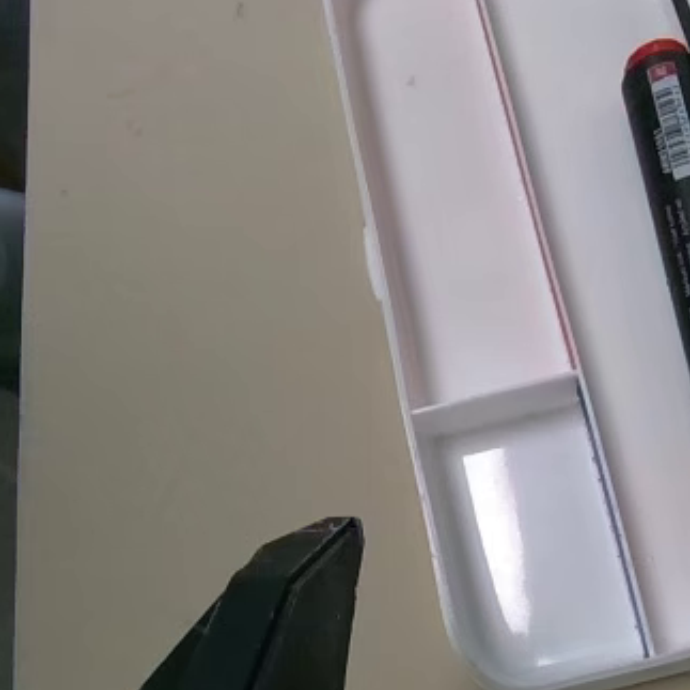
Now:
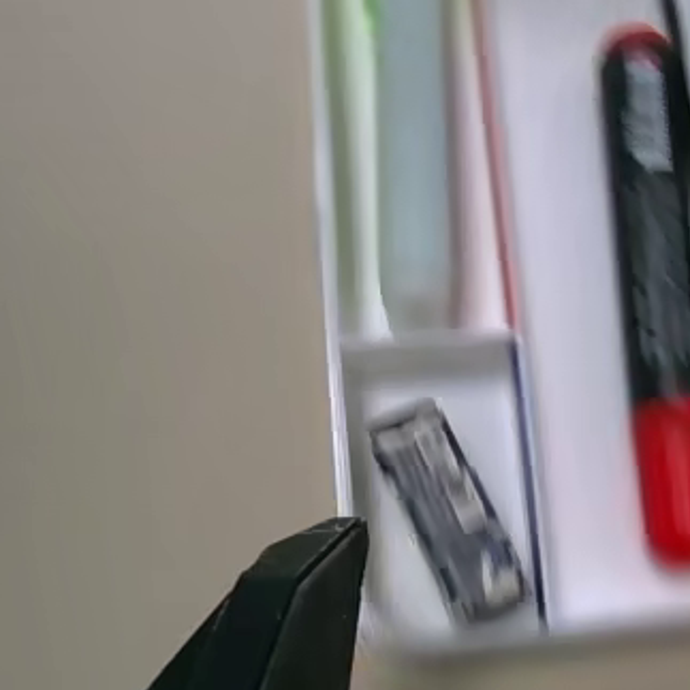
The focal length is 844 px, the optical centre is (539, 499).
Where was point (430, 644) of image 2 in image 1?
[537, 688]
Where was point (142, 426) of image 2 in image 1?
[251, 517]
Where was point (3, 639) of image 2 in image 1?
out of view
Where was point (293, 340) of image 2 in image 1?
[374, 414]
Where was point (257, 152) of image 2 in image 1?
[319, 245]
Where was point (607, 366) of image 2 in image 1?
[676, 386]
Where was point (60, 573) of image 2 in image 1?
hidden
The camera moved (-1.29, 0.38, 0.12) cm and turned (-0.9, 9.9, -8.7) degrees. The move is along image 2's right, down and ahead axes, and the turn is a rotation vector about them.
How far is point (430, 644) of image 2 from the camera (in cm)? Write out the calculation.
Same point in image 1: (537, 688)
Lens distortion: small
Corrected for the turn = (537, 688) rotated by (0.9, -9.9, 8.7) degrees = (362, 664)
Parallax in x = 362 − 430 = -68 px
Pixels from centre = 362 − 539 = -177 px
Depth = (focal length × move right − pixels from centre × move ahead) / parallax = (844 × (-1.29) − (-177) × 0.12) / (-68) = (-1088.76 − (-21.24)) / (-68) = -1067.52 / (-68) = 15.7 cm
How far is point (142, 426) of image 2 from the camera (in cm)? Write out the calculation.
Same point in image 1: (251, 517)
Lens distortion: small
Corrected for the turn = (251, 517) rotated by (0.9, -9.9, 8.7) degrees = (78, 446)
Parallax in x = 78 − 142 = -64 px
Pixels from centre = 78 − 539 = -461 px
Depth = (focal length × move right − pixels from centre × move ahead) / parallax = (844 × (-1.29) − (-461) × 0.12) / (-64) = (-1088.76 − (-55.32)) / (-64) = -1033.44 / (-64) = 16.1 cm
